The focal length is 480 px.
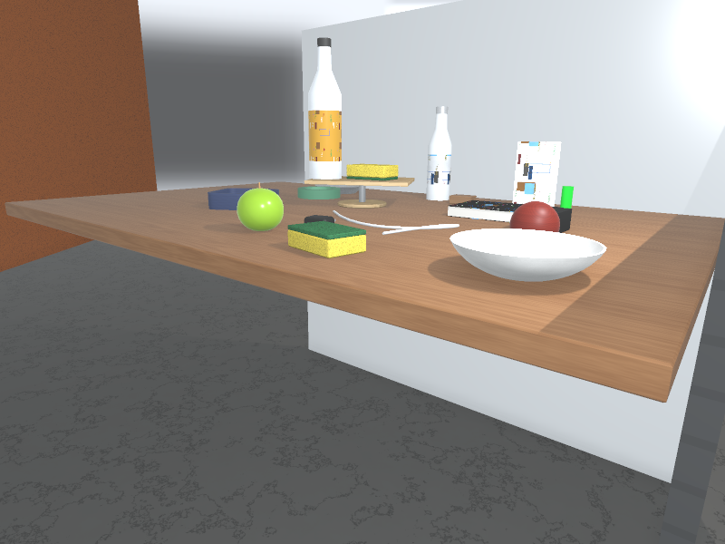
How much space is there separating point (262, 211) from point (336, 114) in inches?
16.50

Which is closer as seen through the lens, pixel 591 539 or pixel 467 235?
pixel 467 235

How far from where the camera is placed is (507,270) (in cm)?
49.6

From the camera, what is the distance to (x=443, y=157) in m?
1.22

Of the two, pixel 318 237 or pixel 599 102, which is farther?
pixel 599 102

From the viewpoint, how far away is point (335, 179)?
42.76 inches

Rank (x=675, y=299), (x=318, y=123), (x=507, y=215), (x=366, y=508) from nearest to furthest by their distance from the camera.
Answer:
(x=675, y=299) → (x=507, y=215) → (x=318, y=123) → (x=366, y=508)

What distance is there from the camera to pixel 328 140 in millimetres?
1079

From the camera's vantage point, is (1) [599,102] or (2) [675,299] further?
(1) [599,102]

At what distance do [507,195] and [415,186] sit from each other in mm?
317

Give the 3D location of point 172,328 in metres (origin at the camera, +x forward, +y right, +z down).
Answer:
(2.305, -0.908, 0.271)

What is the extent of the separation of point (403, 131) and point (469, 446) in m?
1.00

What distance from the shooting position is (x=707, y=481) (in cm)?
31.9

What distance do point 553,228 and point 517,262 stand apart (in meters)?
0.20

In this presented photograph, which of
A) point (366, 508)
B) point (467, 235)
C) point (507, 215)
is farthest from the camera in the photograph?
point (366, 508)

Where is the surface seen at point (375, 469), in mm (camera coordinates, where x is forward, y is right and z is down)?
(1326, 36, 543)

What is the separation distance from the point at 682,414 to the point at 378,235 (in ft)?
3.31

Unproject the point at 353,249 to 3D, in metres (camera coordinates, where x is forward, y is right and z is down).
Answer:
(0.637, -0.011, -0.029)

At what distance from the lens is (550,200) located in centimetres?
108.2

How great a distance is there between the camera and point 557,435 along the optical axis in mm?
1453

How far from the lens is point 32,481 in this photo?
4.153 ft

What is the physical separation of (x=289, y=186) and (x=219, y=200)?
0.58m

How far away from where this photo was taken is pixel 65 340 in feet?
7.08
